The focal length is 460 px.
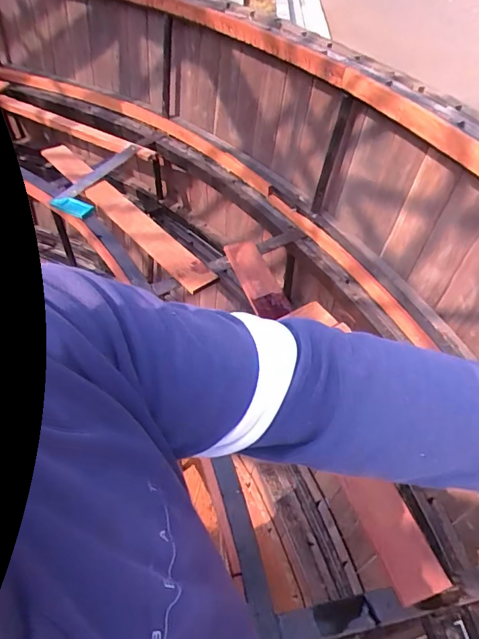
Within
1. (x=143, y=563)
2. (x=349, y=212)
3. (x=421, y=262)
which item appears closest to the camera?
(x=143, y=563)

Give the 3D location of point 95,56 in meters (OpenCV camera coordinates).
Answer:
(-0.449, -0.819, 1.422)

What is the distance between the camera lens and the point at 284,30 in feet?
3.03

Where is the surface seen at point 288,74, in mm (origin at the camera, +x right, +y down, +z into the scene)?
(107, -530, 986)

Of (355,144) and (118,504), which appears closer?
(118,504)

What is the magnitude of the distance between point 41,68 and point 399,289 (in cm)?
136.9

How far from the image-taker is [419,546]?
0.57 metres

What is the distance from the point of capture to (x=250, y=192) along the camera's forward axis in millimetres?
1110

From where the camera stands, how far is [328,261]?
940 mm

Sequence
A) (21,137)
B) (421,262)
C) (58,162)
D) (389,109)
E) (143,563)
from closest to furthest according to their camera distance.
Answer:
(143,563) → (389,109) → (421,262) → (58,162) → (21,137)

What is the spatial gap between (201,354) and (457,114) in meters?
0.61

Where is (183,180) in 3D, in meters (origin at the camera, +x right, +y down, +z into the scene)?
(-0.166, -0.412, 1.349)

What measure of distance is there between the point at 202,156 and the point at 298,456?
101.7 cm

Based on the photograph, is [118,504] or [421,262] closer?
[118,504]

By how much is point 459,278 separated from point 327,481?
2.063ft

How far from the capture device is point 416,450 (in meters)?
0.32

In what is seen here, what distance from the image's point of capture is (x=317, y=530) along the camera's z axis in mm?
1098

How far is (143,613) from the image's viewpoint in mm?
241

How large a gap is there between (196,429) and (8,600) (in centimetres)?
14.9

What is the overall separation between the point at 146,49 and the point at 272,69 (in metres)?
0.47

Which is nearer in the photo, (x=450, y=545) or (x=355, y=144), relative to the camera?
(x=450, y=545)

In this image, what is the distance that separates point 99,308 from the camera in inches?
10.75

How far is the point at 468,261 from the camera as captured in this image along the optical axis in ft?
2.40
